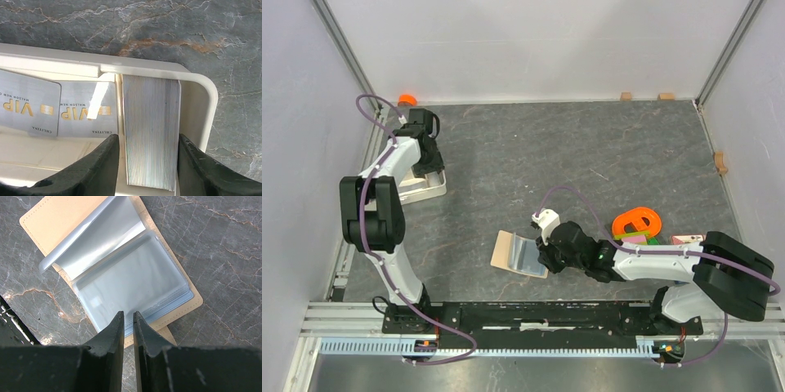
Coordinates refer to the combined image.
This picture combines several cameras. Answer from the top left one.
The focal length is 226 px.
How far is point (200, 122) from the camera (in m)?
0.141
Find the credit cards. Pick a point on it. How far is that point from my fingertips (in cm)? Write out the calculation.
Where the fingertips would meet: pixel (146, 139), depth ≈ 14.9 cm
Credit cards: pixel (151, 132), depth ≈ 13.7 cm
Ahead = object depth - fingertip depth = 13.7 - 14.9 = -1.2 cm
Right of the fingertips ≈ 0.3 cm
Down from the fingertips ≈ -0.6 cm
Distance = sqrt(ahead^2 + right^2 + down^2) = sqrt((-1.2)^2 + 0.3^2 + (-0.6)^2) = 1.4 cm
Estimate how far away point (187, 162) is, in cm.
10.0
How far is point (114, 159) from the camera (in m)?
0.119
